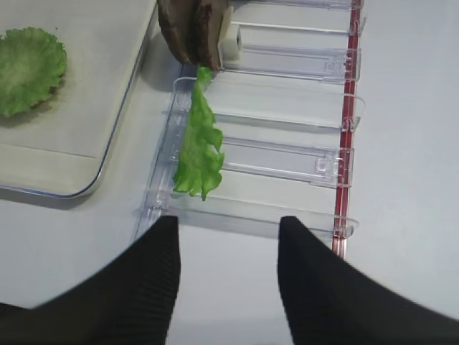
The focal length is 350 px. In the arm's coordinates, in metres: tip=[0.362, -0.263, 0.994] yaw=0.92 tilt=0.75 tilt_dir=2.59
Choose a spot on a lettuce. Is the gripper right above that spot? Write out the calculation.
Lettuce: at (32, 55)
Spot straight below the gripper: (249, 271)
Gap right in the image ≈ -0.233 m
Gap up in the image ≈ 0.226 m
Image right, in the arm's axes = (cos(yaw), sin(yaw)) = (cos(0.92), sin(0.92)) = (0.606, 0.796)
Image up, in the arm's axes = (-sin(yaw), cos(yaw)) = (-0.796, 0.606)
Move = gap right * image right + gap up * image up = -0.233 * (0.606, 0.796) + 0.226 * (-0.796, 0.606) = (-0.321, -0.049) m
Goal = tip + move = (0.362, -0.263) + (-0.321, -0.049) = (0.041, -0.312) m
Distance to move = sqrt((-0.321)^2 + (-0.049)^2) = 0.325 m
Lined up (within 0.02 m)? 0.325 >= 0.02, so no
